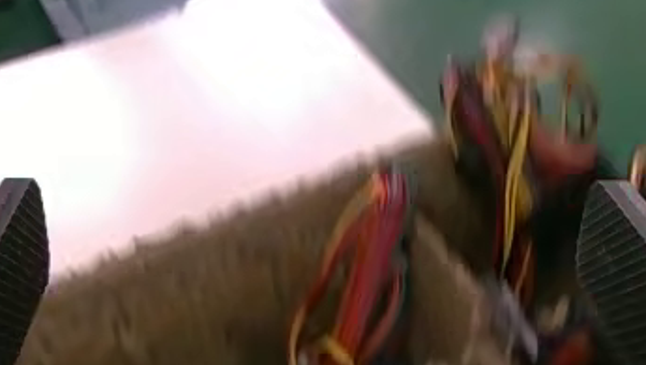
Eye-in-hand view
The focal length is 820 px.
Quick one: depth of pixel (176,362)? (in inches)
16.0 inches
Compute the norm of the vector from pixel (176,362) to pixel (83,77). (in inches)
25.3 inches
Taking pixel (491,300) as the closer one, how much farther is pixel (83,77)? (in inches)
24.7 inches
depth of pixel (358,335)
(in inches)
14.6 inches
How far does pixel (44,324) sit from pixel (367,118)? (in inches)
21.3 inches
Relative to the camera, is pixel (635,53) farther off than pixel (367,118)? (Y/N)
Y
